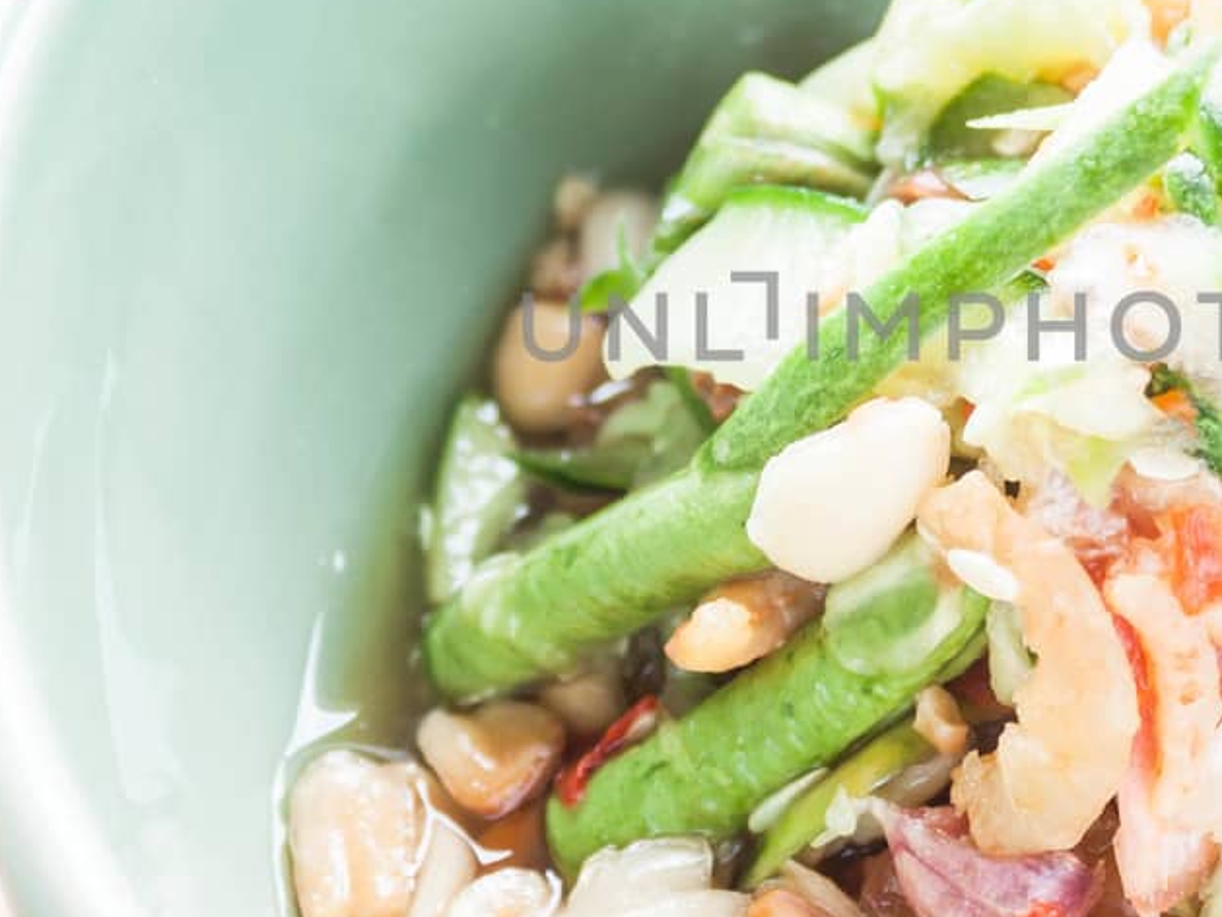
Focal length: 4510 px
Looking through the camera, the long bean piece @ (785, 405) is about 32 centimetres away.
Between the spot at pixel (401, 348) and the spot at pixel (1116, 387), the more distant from the lens is the spot at pixel (401, 348).
The spot at pixel (1153, 226) sits 32 centimetres from the camera.
The distance from the camera to the spot at pixel (1180, 851) comes out to 31 centimetres.
